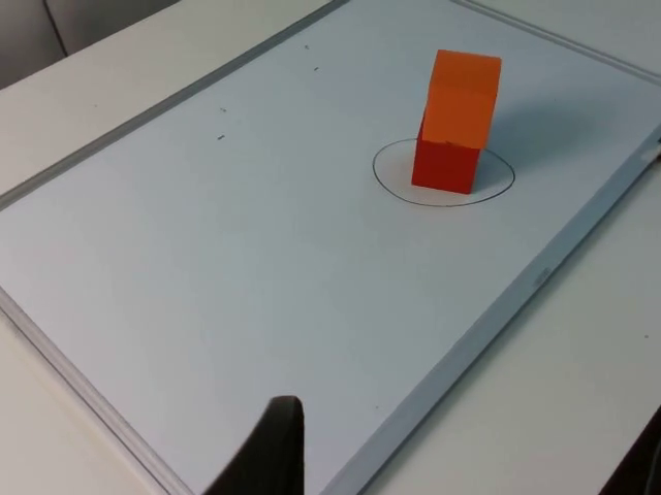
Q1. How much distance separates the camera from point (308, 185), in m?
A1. 0.548 m.

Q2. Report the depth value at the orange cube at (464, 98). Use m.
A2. 0.466 m.

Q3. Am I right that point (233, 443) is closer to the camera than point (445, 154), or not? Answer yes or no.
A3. Yes.

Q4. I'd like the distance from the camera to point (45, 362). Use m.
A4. 0.449 m.

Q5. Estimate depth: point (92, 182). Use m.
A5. 0.566 m.

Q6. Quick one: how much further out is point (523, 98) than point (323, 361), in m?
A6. 0.177 m.

